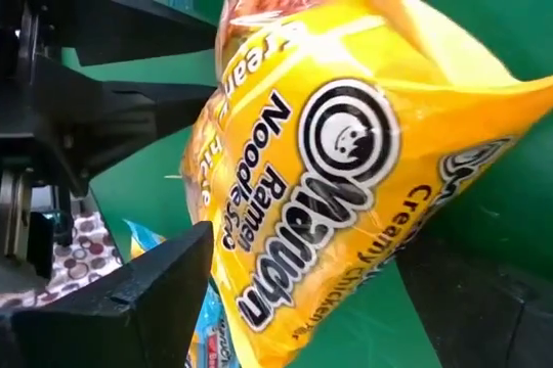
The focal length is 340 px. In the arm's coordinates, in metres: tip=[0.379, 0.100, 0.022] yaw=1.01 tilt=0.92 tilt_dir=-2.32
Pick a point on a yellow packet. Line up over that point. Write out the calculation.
Yellow packet: at (313, 193)
Where the gripper would land: (313, 240)
Gap right in the image ≈ 0.018 m
Gap up in the image ≈ 0.022 m
Image right, in the arm's axes = (cos(yaw), sin(yaw)) = (cos(1.01), sin(1.01)) = (0.532, 0.847)
Image up, in the arm's axes = (-sin(yaw), cos(yaw)) = (-0.847, 0.532)
Move = gap right * image right + gap up * image up = 0.018 * (0.532, 0.847) + 0.022 * (-0.847, 0.532) = (-0.009, 0.027) m
Goal = tip + move = (0.379, 0.100) + (-0.009, 0.027) = (0.370, 0.127) m
Length of the move = sqrt((-0.009)^2 + 0.027^2) = 0.028 m
Lined up already (within 0.02 m)? 0.028 >= 0.02, so no
